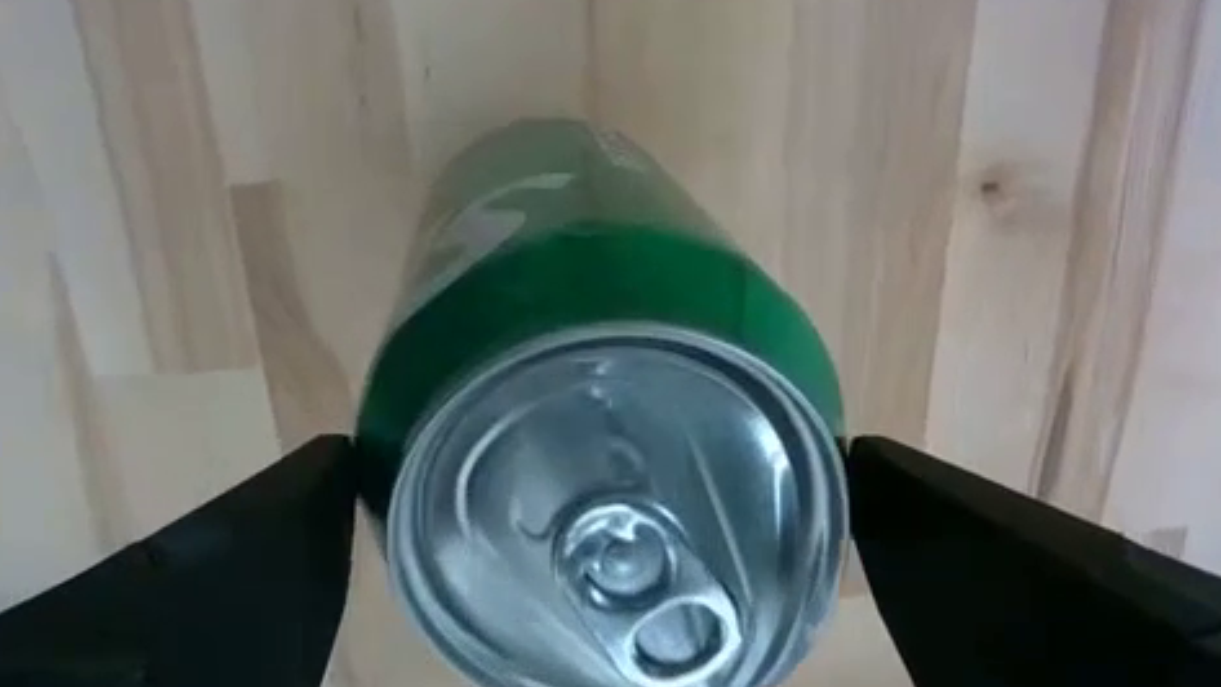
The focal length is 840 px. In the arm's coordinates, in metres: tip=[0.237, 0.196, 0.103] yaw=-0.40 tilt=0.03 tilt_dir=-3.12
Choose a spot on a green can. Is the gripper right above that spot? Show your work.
Green can: at (613, 499)
Going straight down, the gripper lands at: (625, 477)
Offset right in the image ≈ -0.002 m
Offset up in the image ≈ 0.008 m (as if seen from straight overhead; perspective puts the point's pixel below the landing spot)
Image right, in the arm's axes = (cos(yaw), sin(yaw)) = (cos(-0.40), sin(-0.40)) = (0.921, -0.389)
Image up, in the arm's axes = (-sin(yaw), cos(yaw)) = (0.389, 0.921)
Move = offset right × image right + offset up × image up = -0.002 × (0.921, -0.389) + 0.008 × (0.389, 0.921) = (0.001, 0.008) m
New position = tip + move = (0.237, 0.196) + (0.001, 0.008) = (0.238, 0.204) m
Distance to move = √(0.001² + 0.008²) = 0.008 m
Lined up (within 0.02 m)? 0.008 < 0.02, so yes
